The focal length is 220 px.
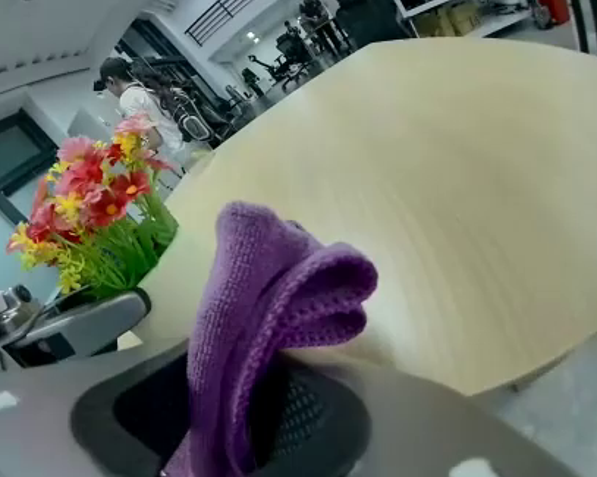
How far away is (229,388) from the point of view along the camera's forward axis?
7.8 cm

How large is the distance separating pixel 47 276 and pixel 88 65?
2.99m

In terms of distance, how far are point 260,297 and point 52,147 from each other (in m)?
3.21

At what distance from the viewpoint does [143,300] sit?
0.13 metres

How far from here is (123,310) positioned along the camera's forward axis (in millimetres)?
120

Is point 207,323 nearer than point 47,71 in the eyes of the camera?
Yes

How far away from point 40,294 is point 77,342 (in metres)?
2.38

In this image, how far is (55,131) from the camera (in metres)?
1.27

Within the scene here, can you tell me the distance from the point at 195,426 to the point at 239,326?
54 millimetres

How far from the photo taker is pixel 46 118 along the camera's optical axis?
3.768 feet

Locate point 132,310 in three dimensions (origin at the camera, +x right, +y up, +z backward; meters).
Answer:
(-0.114, -0.054, -0.124)

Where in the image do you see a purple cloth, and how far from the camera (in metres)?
[269, 298], 0.085 metres

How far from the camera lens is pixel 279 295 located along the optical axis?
0.282ft

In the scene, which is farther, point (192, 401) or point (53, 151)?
point (53, 151)

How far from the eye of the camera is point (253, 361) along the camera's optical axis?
0.08m

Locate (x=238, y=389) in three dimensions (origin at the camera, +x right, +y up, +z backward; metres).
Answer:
(-0.021, -0.062, -0.079)

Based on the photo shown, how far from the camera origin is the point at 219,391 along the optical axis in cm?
7.7
